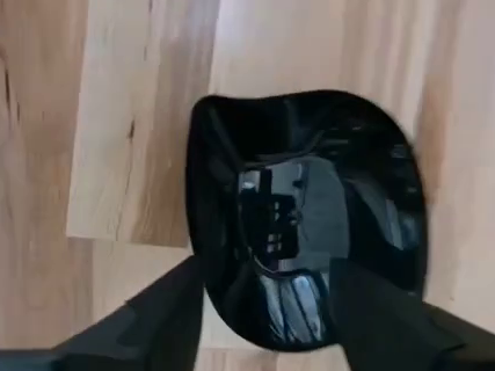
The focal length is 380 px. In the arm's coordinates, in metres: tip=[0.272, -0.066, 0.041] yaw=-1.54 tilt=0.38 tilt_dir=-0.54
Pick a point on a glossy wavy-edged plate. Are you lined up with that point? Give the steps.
Glossy wavy-edged plate: at (306, 218)
Where the gripper would land: (254, 263)
Offset right in the image ≈ 0.019 m
Offset up in the image ≈ 0.015 m
Image right, in the arm's axes = (cos(yaw), sin(yaw)) = (cos(-1.54), sin(-1.54)) = (0.031, -1.000)
Image up, in the arm's axes = (-sin(yaw), cos(yaw)) = (1.000, 0.031)
Move = offset right * image right + offset up * image up = 0.019 * (0.031, -1.000) + 0.015 * (1.000, 0.031) = (0.016, -0.019) m
New position = tip + move = (0.272, -0.066) + (0.016, -0.019) = (0.288, -0.085) m
Distance to move = sqrt(0.016^2 + (-0.019)^2) = 0.025 m
Lined up (within 0.02 m)? 0.025 >= 0.02, so no
